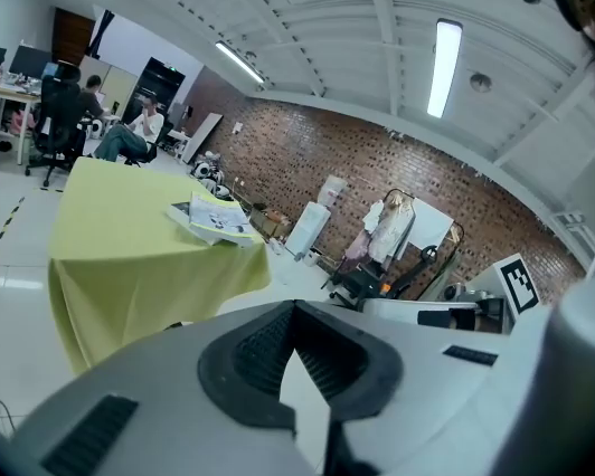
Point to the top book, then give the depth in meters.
x=216, y=219, 0.5 m
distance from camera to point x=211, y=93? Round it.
I'd estimate 4.2 m.
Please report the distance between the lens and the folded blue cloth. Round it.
I'd need a view that shows the folded blue cloth, and this one doesn't.
